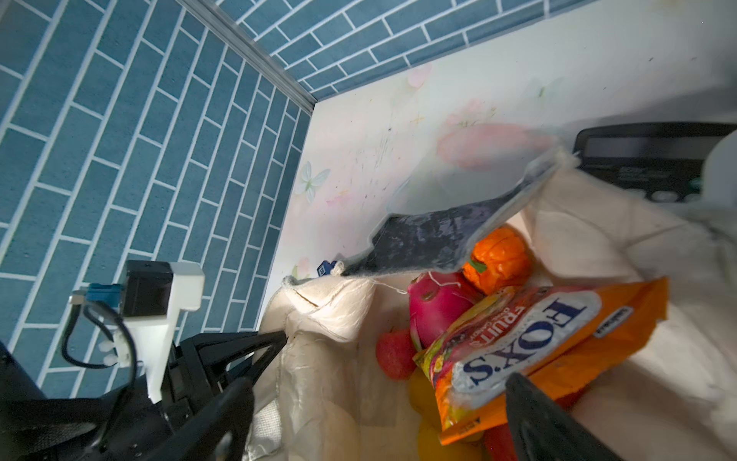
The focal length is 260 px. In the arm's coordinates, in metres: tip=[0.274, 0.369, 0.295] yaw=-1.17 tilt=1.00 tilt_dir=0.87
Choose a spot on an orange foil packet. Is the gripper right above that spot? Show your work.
Orange foil packet: pixel (531, 343)
Where the gripper would land: (445, 375)
Error right in the image ≈ 0.046 m
Error up in the image ≈ 0.015 m
Image right, in the arm's axes = (cos(yaw), sin(yaw)) = (cos(-1.17), sin(-1.17)) = (0.390, -0.921)
Image up, in the arm's axes = (-sin(yaw), cos(yaw)) = (0.921, 0.390)
Move = error right · image right + error up · image up = 0.046 · (0.390, -0.921) + 0.015 · (0.921, 0.390) = (0.032, -0.037) m
Goal = tip + move = (0.274, 0.369) + (0.032, -0.037) = (0.306, 0.332) m
Length of the move = √(0.032² + (-0.037)²) = 0.049 m
Lined up (within 0.02 m)? 0.049 ≥ 0.02, so no
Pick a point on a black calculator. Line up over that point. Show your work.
Black calculator: pixel (646, 156)
Where the gripper would land: (445, 375)
Error right in the image ≈ 0.165 m
Error up in the image ≈ 0.181 m
Image right, in the arm's axes = (cos(yaw), sin(yaw)) = (cos(-1.17), sin(-1.17)) = (0.390, -0.921)
Image up, in the arm's axes = (-sin(yaw), cos(yaw)) = (0.921, 0.390)
Move = error right · image right + error up · image up = 0.165 · (0.390, -0.921) + 0.181 · (0.921, 0.390) = (0.231, -0.081) m
Goal = tip + move = (0.274, 0.369) + (0.231, -0.081) = (0.505, 0.288) m
Length of the move = √(0.231² + (-0.081)²) = 0.245 m
Lined up before moving (within 0.02 m)? 0.245 ≥ 0.02, so no
